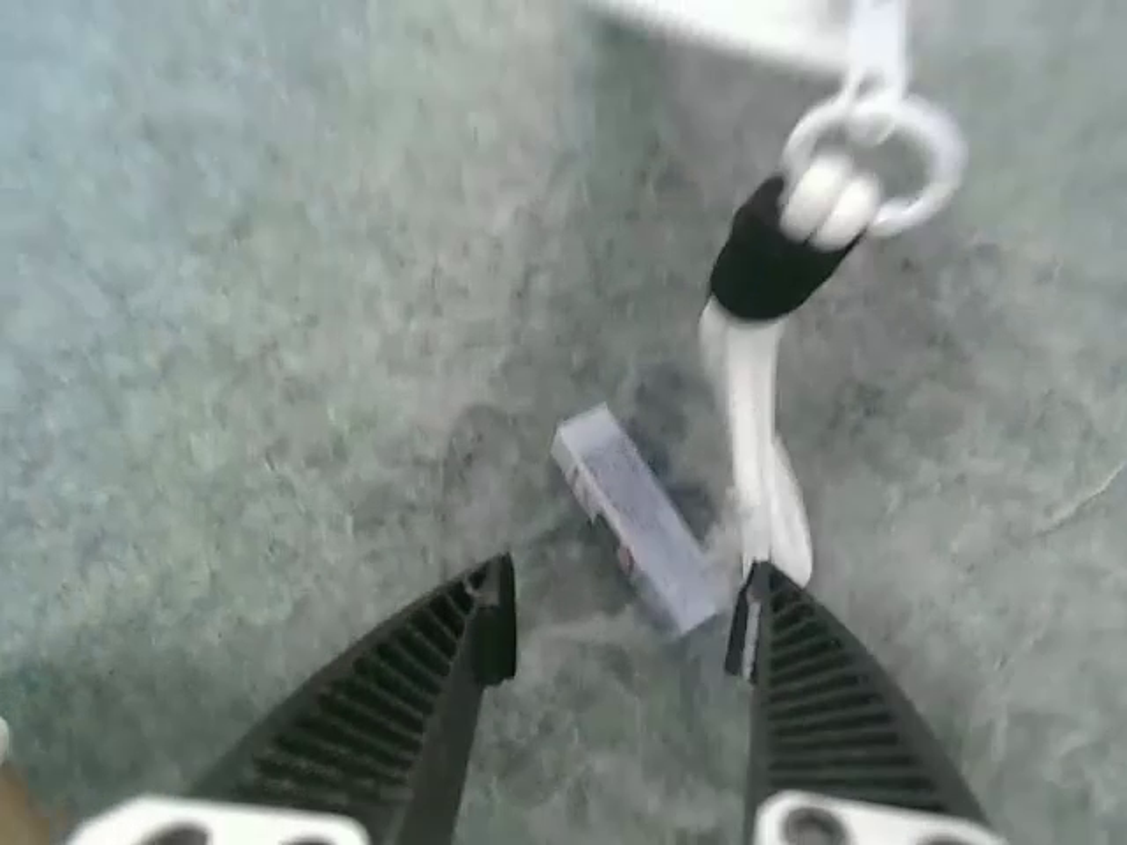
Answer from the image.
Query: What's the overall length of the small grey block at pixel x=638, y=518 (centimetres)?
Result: 5.9 centimetres
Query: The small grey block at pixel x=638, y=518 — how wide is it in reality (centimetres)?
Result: 1.6 centimetres
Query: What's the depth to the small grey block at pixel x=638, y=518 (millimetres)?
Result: 192 millimetres
